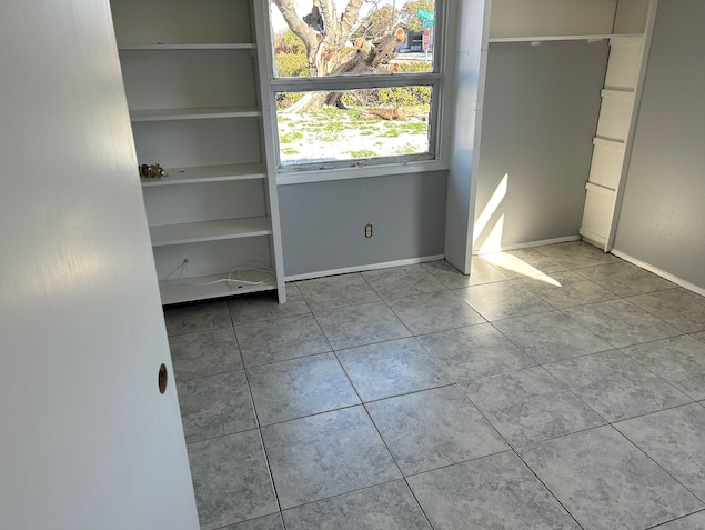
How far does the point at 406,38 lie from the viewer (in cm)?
324

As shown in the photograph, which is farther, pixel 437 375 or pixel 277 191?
pixel 277 191

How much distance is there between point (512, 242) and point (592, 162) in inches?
33.6

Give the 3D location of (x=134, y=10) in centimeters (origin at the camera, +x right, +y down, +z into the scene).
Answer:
(-115, -134, 268)

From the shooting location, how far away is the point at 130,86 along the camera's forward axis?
2788mm

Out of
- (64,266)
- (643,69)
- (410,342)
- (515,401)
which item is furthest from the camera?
(643,69)

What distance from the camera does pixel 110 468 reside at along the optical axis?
0.72 meters

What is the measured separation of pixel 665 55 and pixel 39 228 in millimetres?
3784

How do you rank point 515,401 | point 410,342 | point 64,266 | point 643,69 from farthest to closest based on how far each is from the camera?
point 643,69, point 410,342, point 515,401, point 64,266

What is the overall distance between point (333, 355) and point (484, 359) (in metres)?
0.79

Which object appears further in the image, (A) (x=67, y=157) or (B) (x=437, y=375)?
(B) (x=437, y=375)

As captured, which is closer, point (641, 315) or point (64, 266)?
point (64, 266)

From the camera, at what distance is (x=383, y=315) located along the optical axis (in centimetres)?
309

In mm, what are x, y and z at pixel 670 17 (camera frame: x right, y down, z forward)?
(1970, -1536, 3156)

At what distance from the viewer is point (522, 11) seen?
132 inches

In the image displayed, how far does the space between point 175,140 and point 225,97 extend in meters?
0.39

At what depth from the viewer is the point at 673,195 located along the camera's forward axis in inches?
132

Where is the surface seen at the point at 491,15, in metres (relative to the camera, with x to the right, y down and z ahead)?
(0.89, -1.61, 3.28)

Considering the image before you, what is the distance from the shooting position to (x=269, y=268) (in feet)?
11.2

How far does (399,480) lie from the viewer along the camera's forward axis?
1911 mm

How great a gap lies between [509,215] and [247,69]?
7.13 feet

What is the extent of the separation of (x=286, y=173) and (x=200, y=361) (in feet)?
4.24

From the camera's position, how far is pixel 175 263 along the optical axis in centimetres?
325
